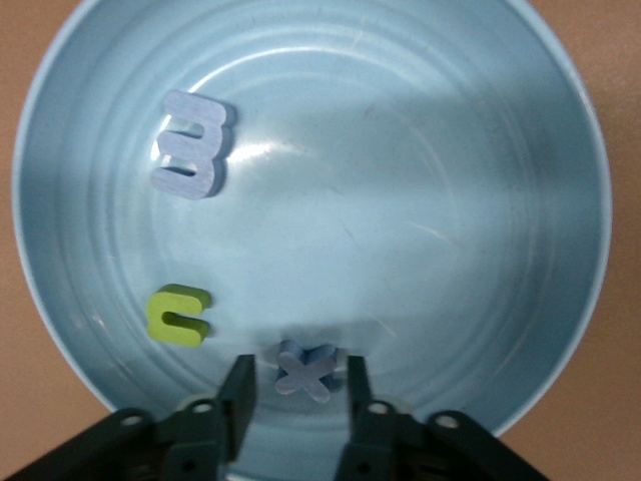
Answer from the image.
The pale lilac letter @ <189, 145> closer than 6 cm to the lens? no
The blue plate @ <420, 200> is how far from the camera? 14.4 cm
Now determine: the spot at pixel <321, 209> or the spot at pixel <536, 151>, which is farther from the camera? the spot at pixel <321, 209>
